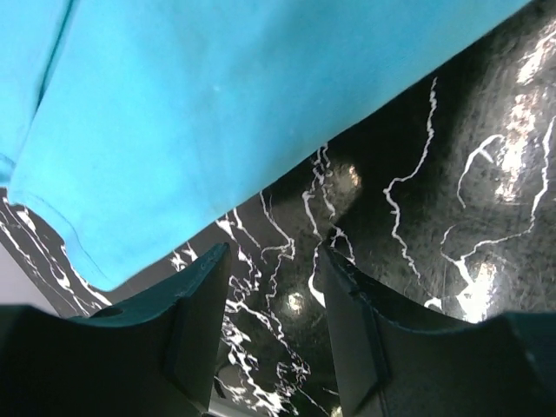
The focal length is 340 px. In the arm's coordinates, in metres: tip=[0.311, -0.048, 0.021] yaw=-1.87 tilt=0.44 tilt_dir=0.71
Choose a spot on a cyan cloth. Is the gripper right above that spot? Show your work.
Cyan cloth: pixel (151, 113)
Going straight down, the gripper lands at: (286, 235)
Offset right in the picture ~ -0.059 m
Offset up in the picture ~ 0.053 m
Picture right, in the arm's axes = (cos(yaw), sin(yaw)) = (cos(-1.87), sin(-1.87)) = (-0.295, -0.956)
Picture up, in the arm's axes = (-sin(yaw), cos(yaw)) = (0.956, -0.295)
Move = offset right * picture right + offset up * picture up = -0.059 * (-0.295, -0.956) + 0.053 * (0.956, -0.295) = (0.068, 0.041) m
New position = tip + move = (0.311, -0.048) + (0.068, 0.041) = (0.379, -0.007) m
Distance to move = sqrt(0.068**2 + 0.041**2) = 0.079 m
Lined up (within 0.02 m)? 0.079 >= 0.02, so no
